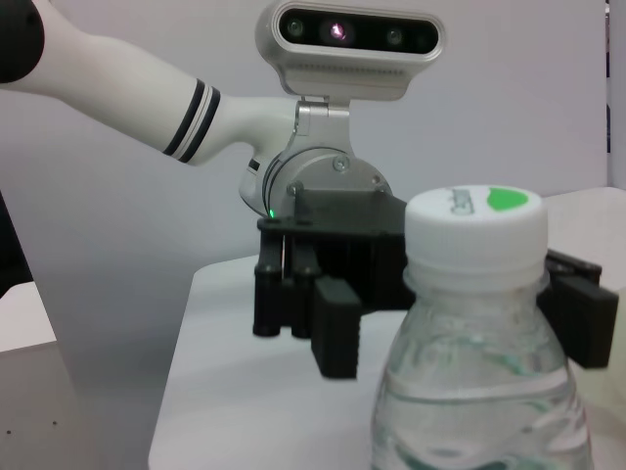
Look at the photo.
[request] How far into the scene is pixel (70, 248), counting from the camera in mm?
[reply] Approx. 810 millimetres.
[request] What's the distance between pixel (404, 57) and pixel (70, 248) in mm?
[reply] Approx. 648 millimetres.
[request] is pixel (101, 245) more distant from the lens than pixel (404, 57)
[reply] Yes.
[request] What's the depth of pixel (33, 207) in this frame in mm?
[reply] Approx. 783 millimetres.
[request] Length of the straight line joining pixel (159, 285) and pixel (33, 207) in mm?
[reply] Approx. 192 millimetres.
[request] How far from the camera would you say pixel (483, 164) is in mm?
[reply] Approx. 837 millimetres.
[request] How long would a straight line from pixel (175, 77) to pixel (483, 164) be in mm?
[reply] Approx. 518 millimetres.
